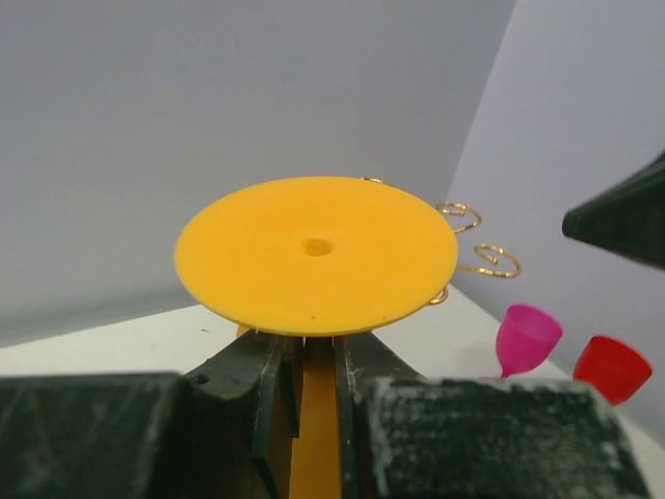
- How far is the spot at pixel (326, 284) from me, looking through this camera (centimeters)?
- I'd say 9 centimeters.
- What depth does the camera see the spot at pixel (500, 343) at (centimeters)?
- 63 centimeters from the camera.
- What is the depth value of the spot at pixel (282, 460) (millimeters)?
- Approximately 62 millimeters.
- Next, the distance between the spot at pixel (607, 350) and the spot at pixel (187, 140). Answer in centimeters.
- About 70 centimeters.
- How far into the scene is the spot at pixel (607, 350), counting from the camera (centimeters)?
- The camera is 59 centimeters from the spot at pixel (607, 350).
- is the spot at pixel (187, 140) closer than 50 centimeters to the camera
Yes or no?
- no
